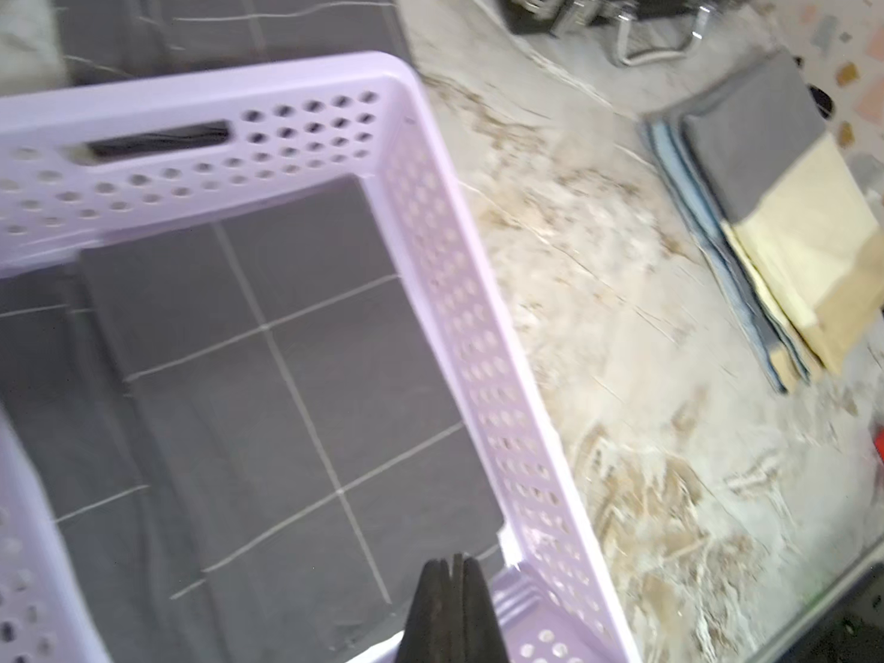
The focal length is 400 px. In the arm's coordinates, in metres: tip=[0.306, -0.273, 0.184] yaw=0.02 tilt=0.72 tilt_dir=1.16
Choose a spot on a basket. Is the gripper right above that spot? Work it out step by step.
Basket: at (9, 191)
Going straight down, the gripper lands at: (361, 478)
Error right in the picture ≈ -0.164 m
Error up in the picture ≈ 0.127 m
Picture right, in the arm's axes = (cos(yaw), sin(yaw)) = (cos(0.02), sin(0.02)) = (1.000, 0.020)
Picture up, in the arm's axes = (-sin(yaw), cos(yaw)) = (-0.020, 1.000)
Move = error right × picture right + error up × picture up = -0.164 × (1.000, 0.020) + 0.127 × (-0.020, 1.000) = (-0.167, 0.124) m
Goal = tip + move = (0.306, -0.273) + (-0.167, 0.124) = (0.139, -0.149) m
Length of the move = √((-0.167)² + 0.124²) = 0.208 m
Lined up (within 0.02 m)? 0.208 ≥ 0.02, so no
